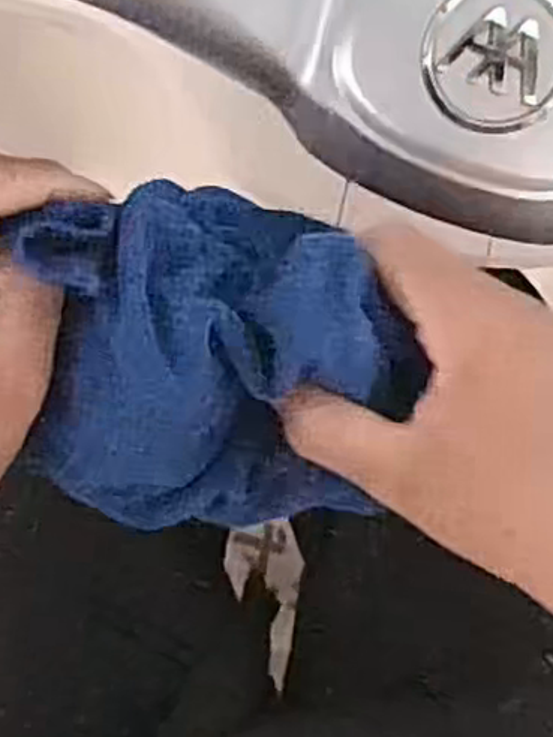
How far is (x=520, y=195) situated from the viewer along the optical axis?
1.152 feet

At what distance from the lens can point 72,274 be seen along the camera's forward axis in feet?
0.91

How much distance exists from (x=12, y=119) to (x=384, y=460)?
2.388ft

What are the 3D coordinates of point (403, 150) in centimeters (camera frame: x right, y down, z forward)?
(4.4, -7.7, 34.9)

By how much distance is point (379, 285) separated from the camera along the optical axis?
30.0 cm

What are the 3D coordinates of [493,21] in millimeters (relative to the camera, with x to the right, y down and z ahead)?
(71, -114, 324)

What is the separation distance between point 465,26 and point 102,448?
180 mm

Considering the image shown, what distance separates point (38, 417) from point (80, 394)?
0.046ft

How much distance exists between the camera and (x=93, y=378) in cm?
29.7

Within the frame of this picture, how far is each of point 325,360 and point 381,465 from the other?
36 mm

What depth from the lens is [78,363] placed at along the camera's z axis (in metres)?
0.29

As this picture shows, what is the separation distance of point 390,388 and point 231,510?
2.52 inches

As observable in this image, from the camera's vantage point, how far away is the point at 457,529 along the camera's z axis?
0.997ft

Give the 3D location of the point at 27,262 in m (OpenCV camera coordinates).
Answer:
(-0.068, -0.029, 0.272)

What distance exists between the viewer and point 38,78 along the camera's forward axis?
35.91 inches

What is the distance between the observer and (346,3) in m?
0.33

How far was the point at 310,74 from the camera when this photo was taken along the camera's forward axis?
0.34 m
